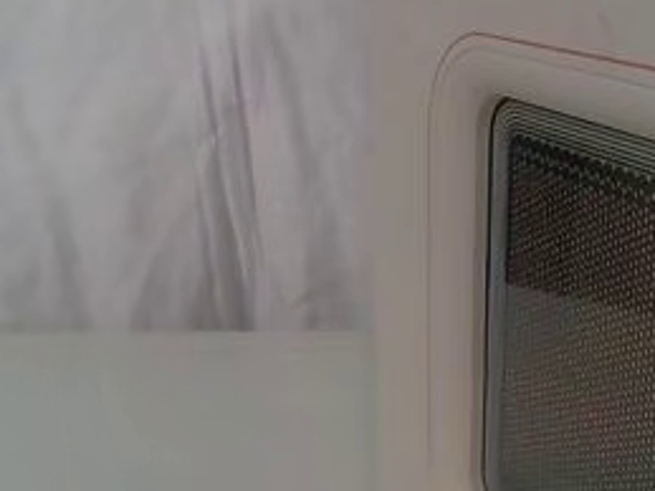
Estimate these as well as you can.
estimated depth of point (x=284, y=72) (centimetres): 66.7
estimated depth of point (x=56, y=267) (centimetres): 71.4
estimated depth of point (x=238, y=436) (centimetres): 50.9
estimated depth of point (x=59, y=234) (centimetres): 70.7
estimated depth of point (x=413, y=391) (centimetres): 32.8
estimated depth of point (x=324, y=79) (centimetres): 66.6
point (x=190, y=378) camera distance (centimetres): 58.0
